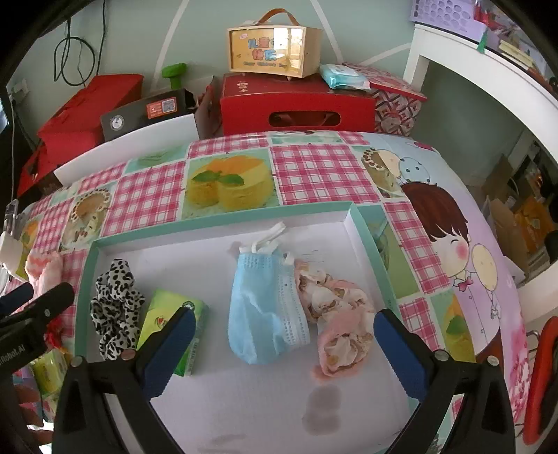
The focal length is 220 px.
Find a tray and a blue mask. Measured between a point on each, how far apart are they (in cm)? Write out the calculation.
Tray: at (237, 407), depth ≈ 13.1 cm
Blue mask: at (268, 323), depth ≈ 14.3 cm
Offset in the image plane ≈ 7.7 cm
Depth offset = 14.3 - 13.1 = 1.2 cm
Distance = sqrt(offset in the image plane^2 + depth offset^2) = sqrt(7.7^2 + 1.2^2) = 7.8 cm
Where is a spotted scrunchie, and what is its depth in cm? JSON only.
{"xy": [117, 303], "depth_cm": 14.6}
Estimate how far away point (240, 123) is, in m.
0.358
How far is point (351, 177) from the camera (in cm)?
26.5
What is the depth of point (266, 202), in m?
0.238
